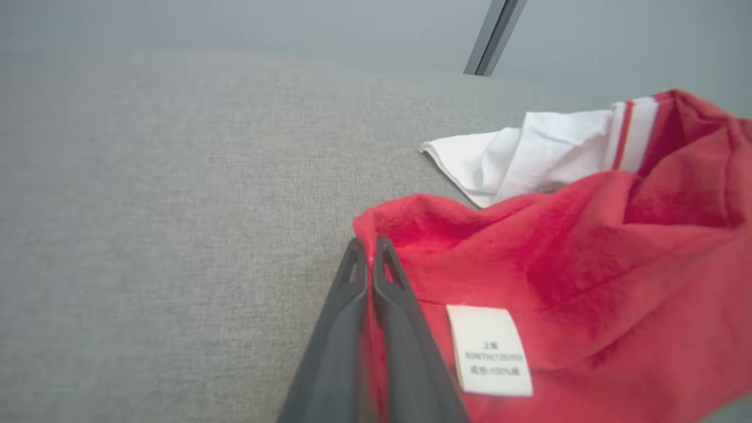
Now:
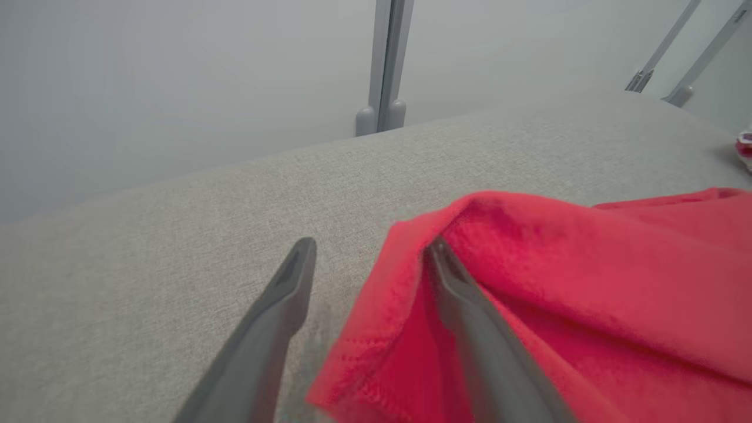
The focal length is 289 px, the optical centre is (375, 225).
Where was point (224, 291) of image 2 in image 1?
[357, 102]
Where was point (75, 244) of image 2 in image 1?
[259, 59]
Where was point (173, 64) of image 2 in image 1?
out of view
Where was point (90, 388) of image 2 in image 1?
[271, 114]
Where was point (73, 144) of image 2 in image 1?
[232, 33]
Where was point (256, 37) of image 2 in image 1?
out of view
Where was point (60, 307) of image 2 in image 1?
[252, 81]
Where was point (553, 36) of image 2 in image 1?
[659, 61]
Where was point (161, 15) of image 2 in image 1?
out of view
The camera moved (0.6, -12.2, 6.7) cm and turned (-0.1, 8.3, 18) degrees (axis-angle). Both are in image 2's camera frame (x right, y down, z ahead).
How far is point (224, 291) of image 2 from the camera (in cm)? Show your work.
In image 1: (357, 102)
Lens distortion: small
With the camera's turn undone = (357, 102) rotated by (0.1, -8.3, -18) degrees = (276, 116)
Disparity in y = 116 − 291 = -175 px
Pixels from centre = 116 − 225 = -109 px
Depth = (focal length × move down − pixels from centre × move ahead) ÷ disparity = (289 × (-12.2) − (-109) × 6.7) ÷ (-175) = (-3525.8 − (-730.3)) ÷ (-175) = -2795.5 ÷ (-175) = 16.0 cm
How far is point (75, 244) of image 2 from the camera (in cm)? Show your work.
In image 1: (259, 59)
Lens distortion: too large to triangulate
Estimated depth ≈ 18.0 cm
